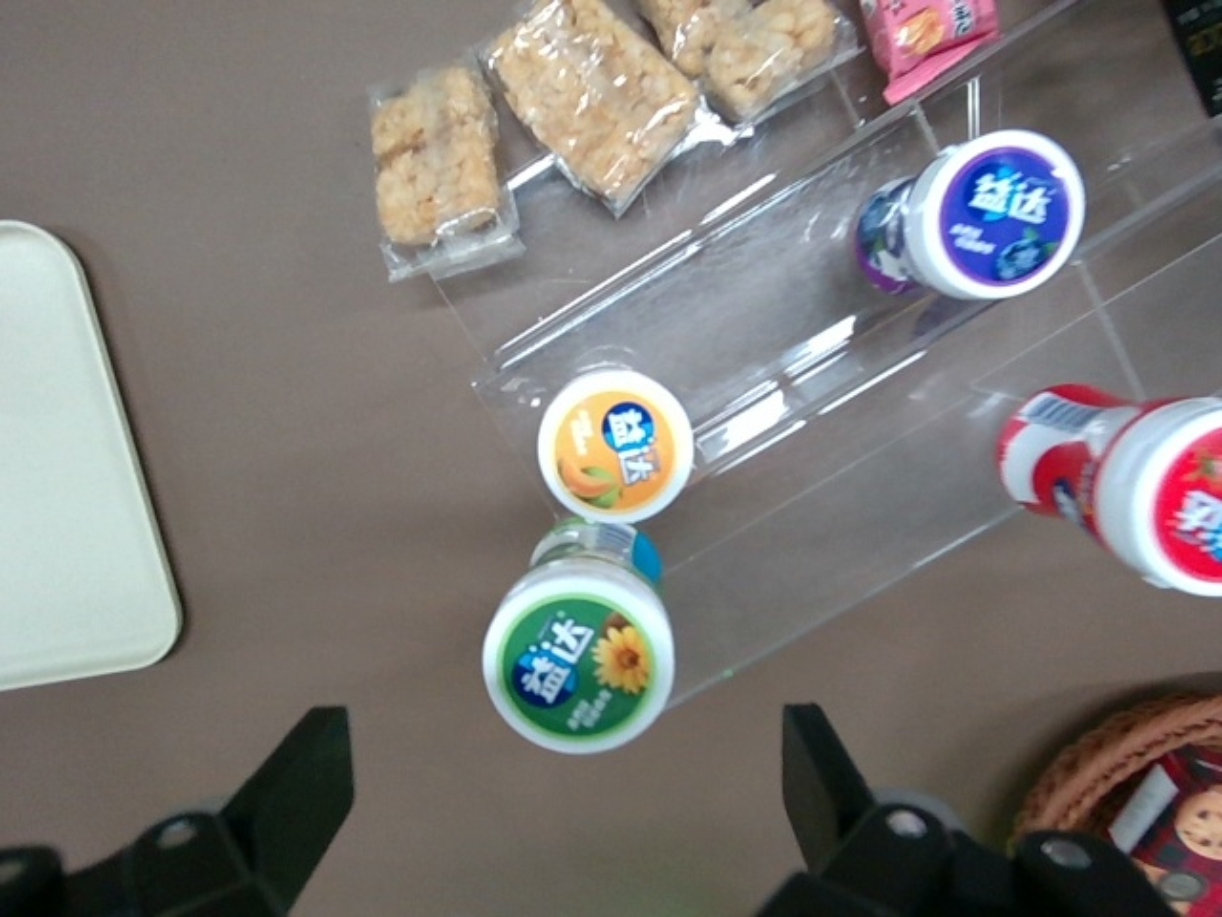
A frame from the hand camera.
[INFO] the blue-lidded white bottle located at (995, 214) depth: 24 cm
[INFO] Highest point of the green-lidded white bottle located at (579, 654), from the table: 23 cm
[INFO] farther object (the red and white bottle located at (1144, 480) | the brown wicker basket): the brown wicker basket
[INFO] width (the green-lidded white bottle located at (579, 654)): 5 cm
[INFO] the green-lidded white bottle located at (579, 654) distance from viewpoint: 21 cm
